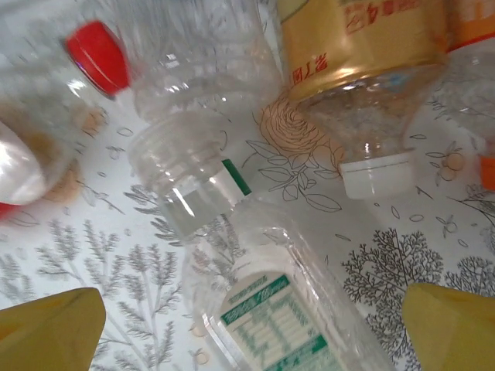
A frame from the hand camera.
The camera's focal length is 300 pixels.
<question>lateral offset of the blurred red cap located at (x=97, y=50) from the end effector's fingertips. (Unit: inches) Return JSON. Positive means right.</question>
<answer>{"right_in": -2.5}</answer>
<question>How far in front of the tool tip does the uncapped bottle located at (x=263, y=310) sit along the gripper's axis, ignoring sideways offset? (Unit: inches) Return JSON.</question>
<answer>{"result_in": 0.5}</answer>
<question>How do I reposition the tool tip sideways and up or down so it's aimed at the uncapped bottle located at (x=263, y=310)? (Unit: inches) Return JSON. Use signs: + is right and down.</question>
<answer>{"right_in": 0.2, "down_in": 0.7}</answer>
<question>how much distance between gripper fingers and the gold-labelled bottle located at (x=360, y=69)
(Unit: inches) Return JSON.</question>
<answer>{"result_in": 3.4}</answer>
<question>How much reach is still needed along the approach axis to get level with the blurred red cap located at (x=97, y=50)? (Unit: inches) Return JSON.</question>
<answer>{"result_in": 2.7}</answer>
